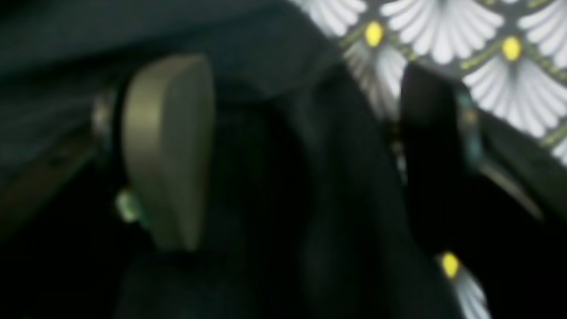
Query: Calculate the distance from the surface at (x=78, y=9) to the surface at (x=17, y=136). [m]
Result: 0.035
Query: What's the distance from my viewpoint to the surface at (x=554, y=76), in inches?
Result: 4.6
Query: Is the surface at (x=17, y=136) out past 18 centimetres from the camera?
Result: No
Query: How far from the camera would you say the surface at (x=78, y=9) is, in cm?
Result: 11.7
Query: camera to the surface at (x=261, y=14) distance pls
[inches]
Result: 4.7
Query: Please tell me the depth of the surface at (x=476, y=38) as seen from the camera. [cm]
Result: 11.8
